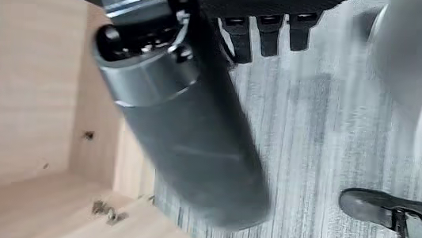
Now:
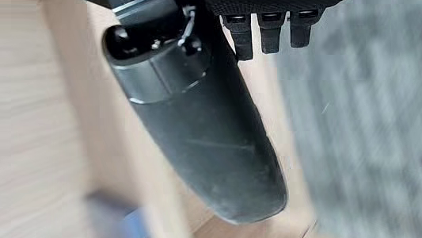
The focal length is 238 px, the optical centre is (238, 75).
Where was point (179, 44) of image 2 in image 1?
moved
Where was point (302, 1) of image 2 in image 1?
on the gripper
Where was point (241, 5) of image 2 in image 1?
on the gripper
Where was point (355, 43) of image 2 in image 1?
hidden
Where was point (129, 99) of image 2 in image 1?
on the gripper
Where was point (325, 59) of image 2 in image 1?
hidden
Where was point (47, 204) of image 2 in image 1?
out of view
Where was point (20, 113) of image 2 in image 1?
out of view
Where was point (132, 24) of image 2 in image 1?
on the gripper
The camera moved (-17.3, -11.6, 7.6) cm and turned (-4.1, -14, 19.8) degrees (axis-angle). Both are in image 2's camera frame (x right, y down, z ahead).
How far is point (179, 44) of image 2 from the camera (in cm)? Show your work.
Match in image 1: it moved, so can't triangulate
Estimated depth: about 5.7 cm
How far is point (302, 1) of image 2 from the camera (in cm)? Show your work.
Match in image 1: it moves with the camera, so can't triangulate
Estimated depth: about 7.1 cm
